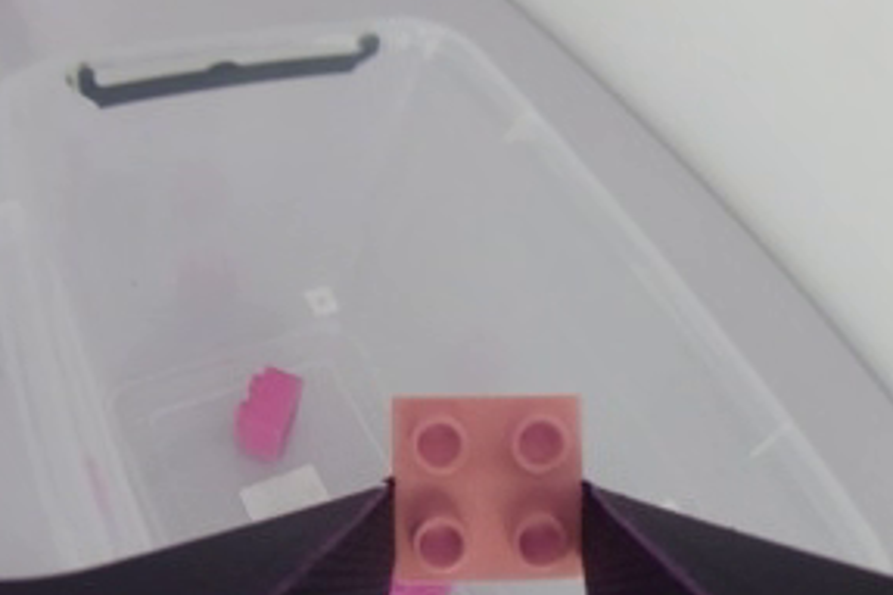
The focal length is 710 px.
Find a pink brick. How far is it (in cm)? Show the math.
Location: (486, 450)
Edge pixels: (485, 400), (490, 578)
Size in pixels = sqrt((490 - 485)**2 + (578 - 400)**2) = 178 px
Real size ~ 2.8 cm
Depth = focal length * real size / size in pixels = 710 * 2.8 / 178 = 11.2 cm
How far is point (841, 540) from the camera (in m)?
0.187
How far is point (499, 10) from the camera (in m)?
0.703
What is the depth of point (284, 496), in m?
0.315
